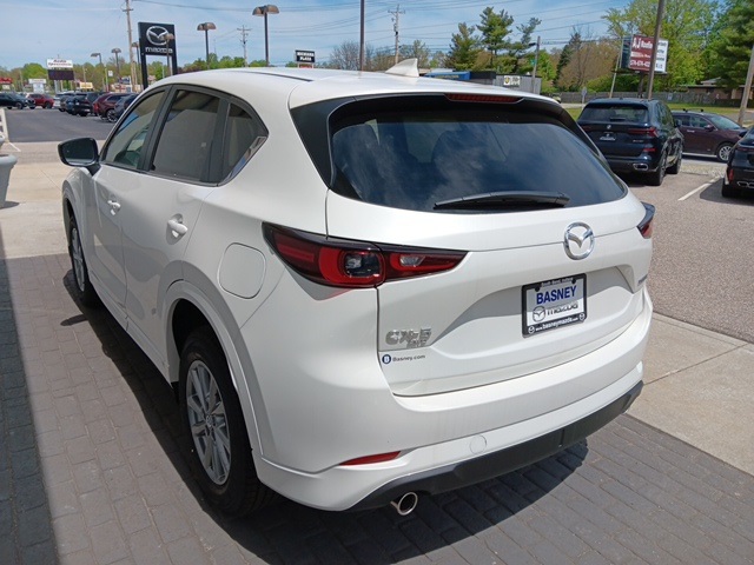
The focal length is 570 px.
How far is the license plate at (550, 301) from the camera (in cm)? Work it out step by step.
Endpoints: (522, 305), (586, 305)
Real size ≈ 20.7 cm
Size in pixels = 586 - 522 = 64 px
Distance from the camera = focal length × real size / size in pixels = 570 × 20.7 / 64 = 184.4 cm
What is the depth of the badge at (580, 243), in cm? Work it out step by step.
Endpoints: (579, 222), (579, 260)
Real size ≈ 11.4 cm
Size in pixels = 260 - 222 = 38 px
Distance from the camera = focal length × real size / size in pixels = 570 × 11.4 / 38 = 171.0 cm
